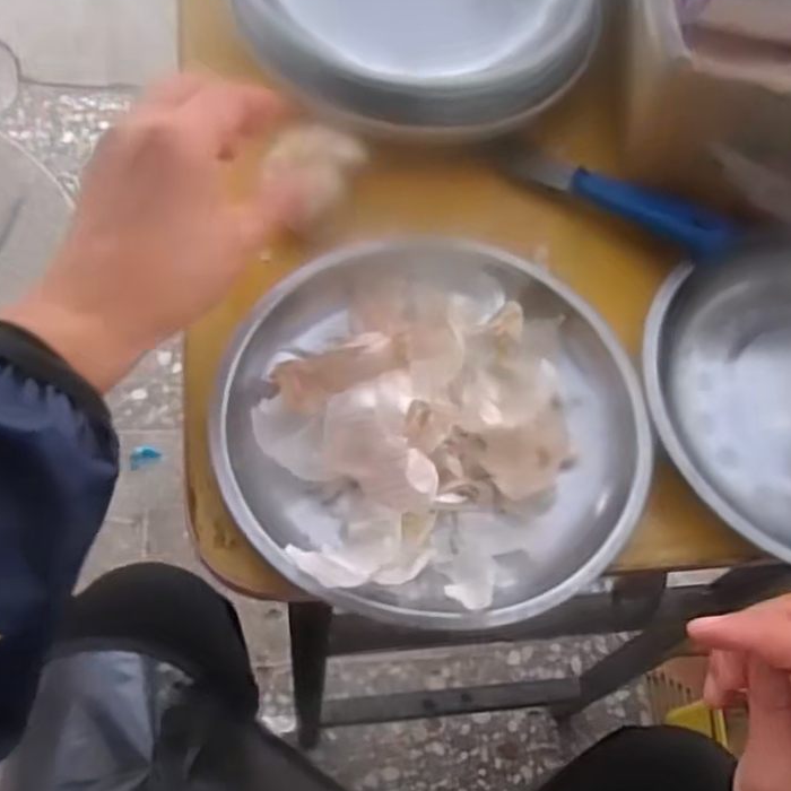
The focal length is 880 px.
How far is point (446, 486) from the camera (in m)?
0.366
